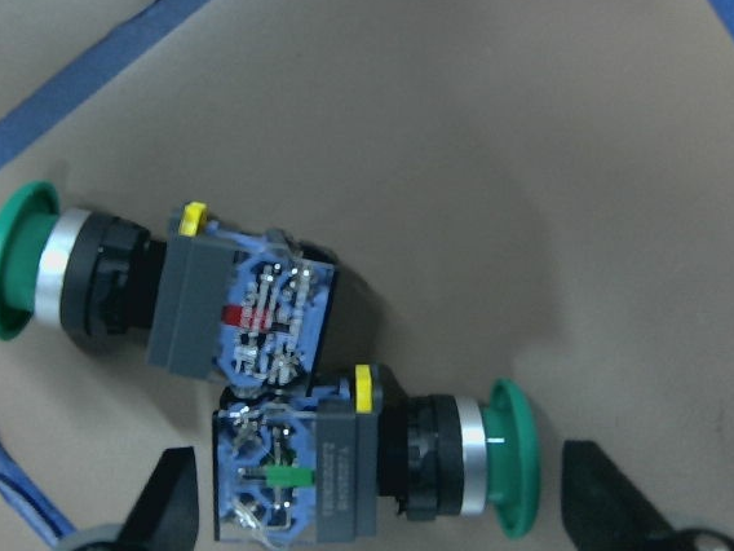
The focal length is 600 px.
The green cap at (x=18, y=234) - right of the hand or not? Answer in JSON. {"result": false}
